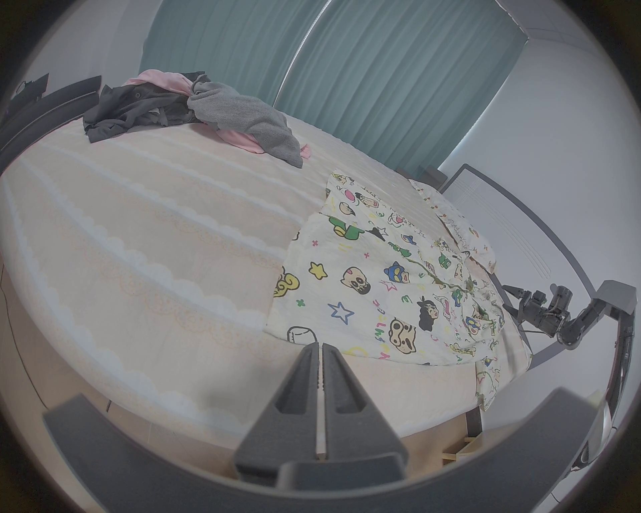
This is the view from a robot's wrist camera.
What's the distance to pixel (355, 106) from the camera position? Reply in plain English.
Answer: Measured from the camera, pixel (355, 106) is 1.125 m away.
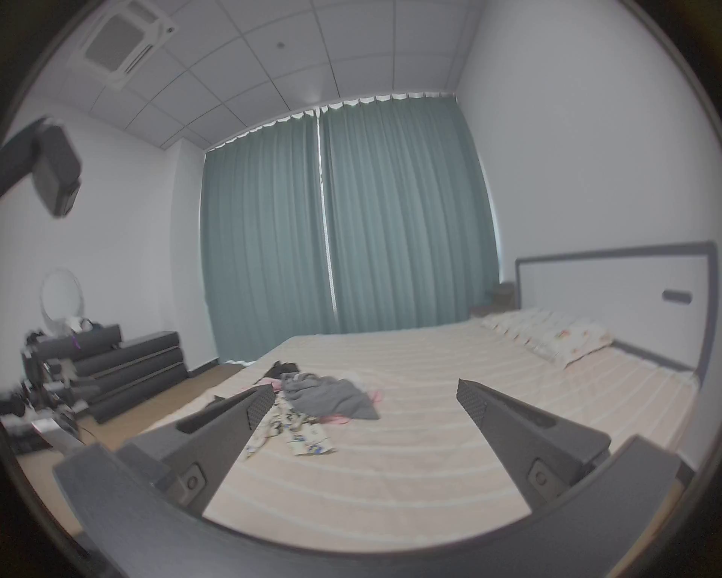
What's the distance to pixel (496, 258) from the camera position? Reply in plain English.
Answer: Measured from the camera, pixel (496, 258) is 1.635 m away.
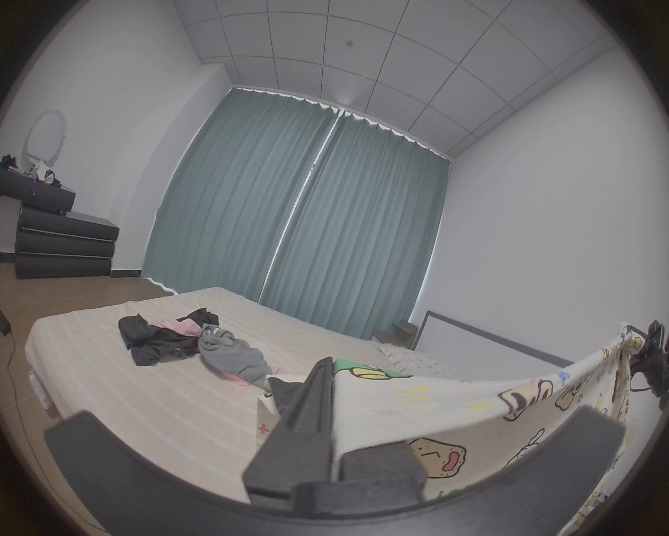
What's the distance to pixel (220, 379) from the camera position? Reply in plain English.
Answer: Measured from the camera, pixel (220, 379) is 0.499 m away.
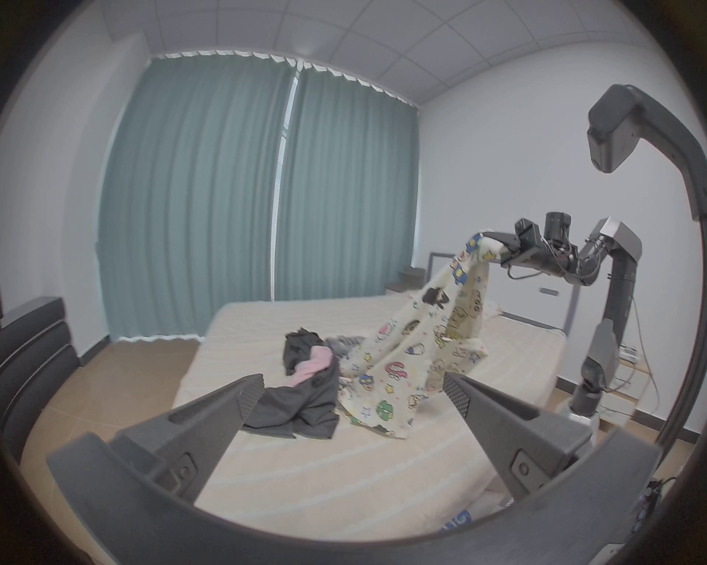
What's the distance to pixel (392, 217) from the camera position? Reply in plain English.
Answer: Measured from the camera, pixel (392, 217) is 2.076 m away.
